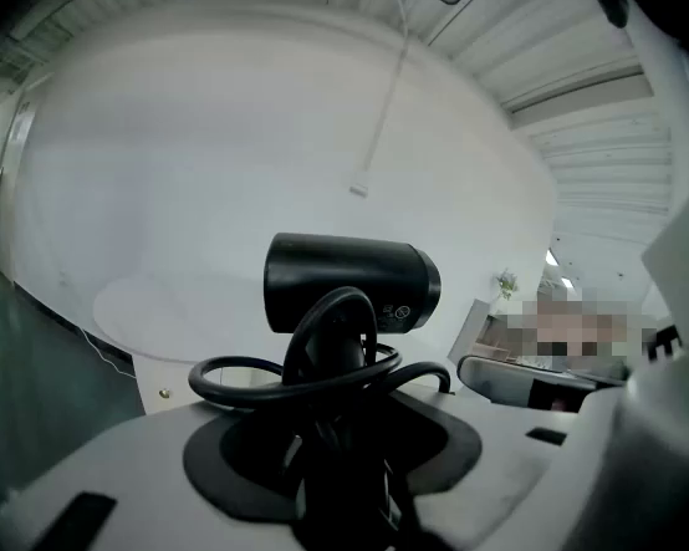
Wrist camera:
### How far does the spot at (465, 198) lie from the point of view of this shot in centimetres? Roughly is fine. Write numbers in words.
ninety-six centimetres

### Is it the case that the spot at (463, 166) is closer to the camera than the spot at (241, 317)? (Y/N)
N

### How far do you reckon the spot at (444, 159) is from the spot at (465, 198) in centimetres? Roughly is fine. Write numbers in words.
twenty-five centimetres

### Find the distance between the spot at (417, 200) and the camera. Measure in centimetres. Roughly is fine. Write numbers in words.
eighty-nine centimetres

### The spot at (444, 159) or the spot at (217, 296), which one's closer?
the spot at (217, 296)

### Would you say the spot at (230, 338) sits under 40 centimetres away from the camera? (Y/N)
N

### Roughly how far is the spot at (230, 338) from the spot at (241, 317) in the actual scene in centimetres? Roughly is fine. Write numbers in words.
thirteen centimetres

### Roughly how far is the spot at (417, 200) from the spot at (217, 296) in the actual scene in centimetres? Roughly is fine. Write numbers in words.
one hundred six centimetres

